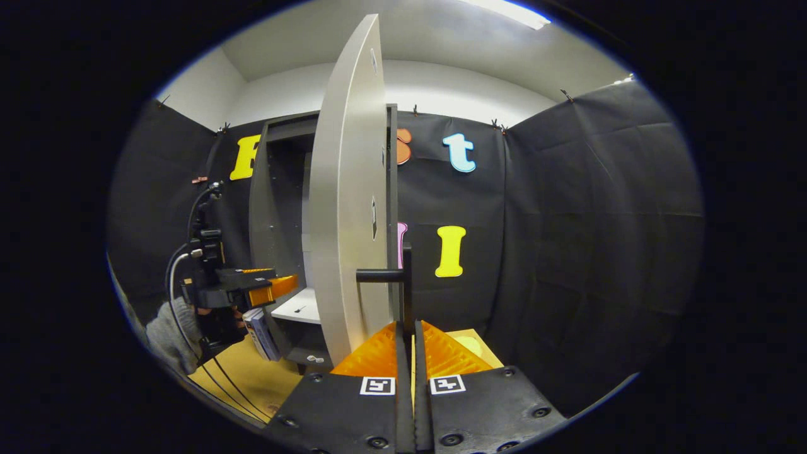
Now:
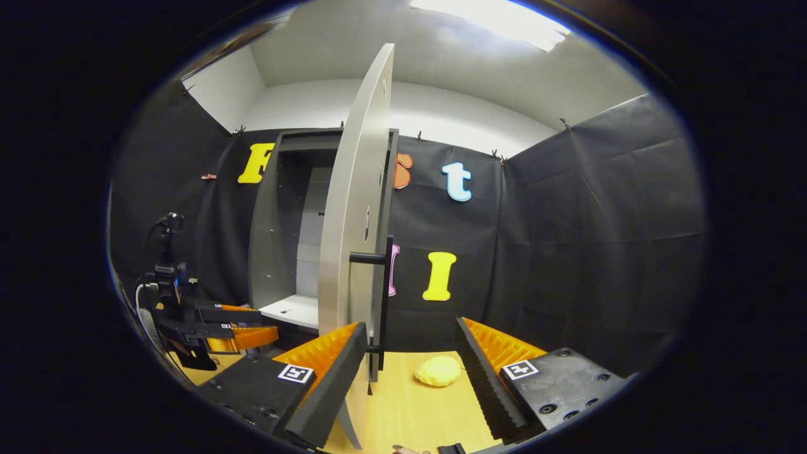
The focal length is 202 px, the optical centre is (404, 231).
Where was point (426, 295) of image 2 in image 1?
[439, 272]
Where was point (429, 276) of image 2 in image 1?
[440, 252]
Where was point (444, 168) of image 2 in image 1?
[444, 139]
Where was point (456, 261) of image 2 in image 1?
[465, 234]
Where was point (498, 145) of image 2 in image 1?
[497, 115]
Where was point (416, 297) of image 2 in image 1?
[429, 275]
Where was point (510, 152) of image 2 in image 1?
[511, 122]
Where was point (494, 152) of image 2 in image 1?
[494, 122]
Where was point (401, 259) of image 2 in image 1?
[410, 237]
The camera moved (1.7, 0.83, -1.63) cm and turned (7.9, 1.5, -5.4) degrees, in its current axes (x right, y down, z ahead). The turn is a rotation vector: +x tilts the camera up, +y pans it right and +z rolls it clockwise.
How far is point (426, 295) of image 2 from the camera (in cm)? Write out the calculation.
In image 1: (439, 272)
Lens distortion: too large to triangulate
Depth ~ 112.8 cm
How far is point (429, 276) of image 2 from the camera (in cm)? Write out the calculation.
In image 1: (440, 252)
Lens distortion: small
Corrected for the turn = (440, 252) rotated by (-7.9, -1.5, 5.4) degrees = (432, 284)
Shift in y = 284 - 276 = 8 px, too small to triangulate
Depth ~ 114.6 cm
